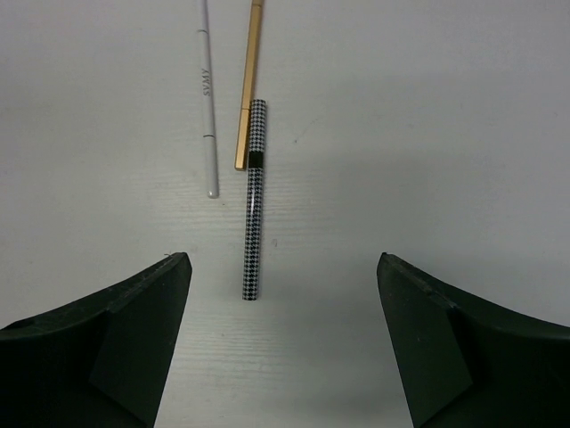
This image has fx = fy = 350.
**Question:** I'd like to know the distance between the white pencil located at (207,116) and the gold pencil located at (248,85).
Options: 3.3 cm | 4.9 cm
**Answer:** 3.3 cm

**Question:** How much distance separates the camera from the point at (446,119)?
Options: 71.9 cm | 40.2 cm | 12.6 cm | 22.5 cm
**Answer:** 22.5 cm

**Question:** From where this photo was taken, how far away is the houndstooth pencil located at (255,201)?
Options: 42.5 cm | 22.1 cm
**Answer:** 22.1 cm

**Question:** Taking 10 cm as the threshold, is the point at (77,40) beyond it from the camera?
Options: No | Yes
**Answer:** Yes

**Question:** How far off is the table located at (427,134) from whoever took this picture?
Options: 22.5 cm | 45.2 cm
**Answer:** 22.5 cm

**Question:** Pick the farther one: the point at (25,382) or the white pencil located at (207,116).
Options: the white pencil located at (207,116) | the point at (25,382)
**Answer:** the white pencil located at (207,116)

